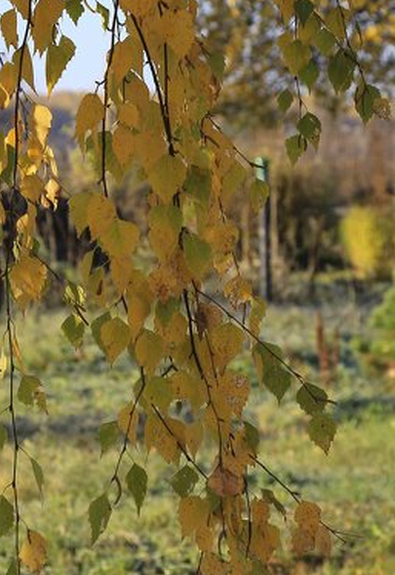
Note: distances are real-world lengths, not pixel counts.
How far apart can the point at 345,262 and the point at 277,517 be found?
6562mm

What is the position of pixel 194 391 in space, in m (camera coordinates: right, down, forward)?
(0.00, 0.15, 1.99)

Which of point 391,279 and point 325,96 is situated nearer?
point 325,96

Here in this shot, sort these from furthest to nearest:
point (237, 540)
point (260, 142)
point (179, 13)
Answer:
point (260, 142) > point (237, 540) > point (179, 13)

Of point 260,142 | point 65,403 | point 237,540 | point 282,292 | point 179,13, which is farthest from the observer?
point 260,142

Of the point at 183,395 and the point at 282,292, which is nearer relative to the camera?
the point at 183,395

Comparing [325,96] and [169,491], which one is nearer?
[169,491]

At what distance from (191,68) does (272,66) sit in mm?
6774

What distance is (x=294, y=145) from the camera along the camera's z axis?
236 cm

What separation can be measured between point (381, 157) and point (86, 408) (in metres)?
6.74

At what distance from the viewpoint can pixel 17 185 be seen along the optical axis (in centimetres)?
233

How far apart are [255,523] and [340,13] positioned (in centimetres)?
85

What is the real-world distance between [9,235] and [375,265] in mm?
3269

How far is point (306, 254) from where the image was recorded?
12.6 m

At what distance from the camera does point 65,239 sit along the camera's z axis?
11.6 m

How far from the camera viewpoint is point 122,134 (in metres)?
1.81

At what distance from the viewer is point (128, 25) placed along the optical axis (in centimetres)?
186

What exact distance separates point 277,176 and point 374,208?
0.93 metres

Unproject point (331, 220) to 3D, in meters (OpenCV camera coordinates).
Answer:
(1.25, -0.62, 12.72)

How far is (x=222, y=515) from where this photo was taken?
86.8 inches

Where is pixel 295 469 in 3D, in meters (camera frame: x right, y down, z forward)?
(0.47, 0.86, 6.54)

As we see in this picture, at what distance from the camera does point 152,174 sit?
178cm

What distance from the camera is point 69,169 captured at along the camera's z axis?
1474 cm
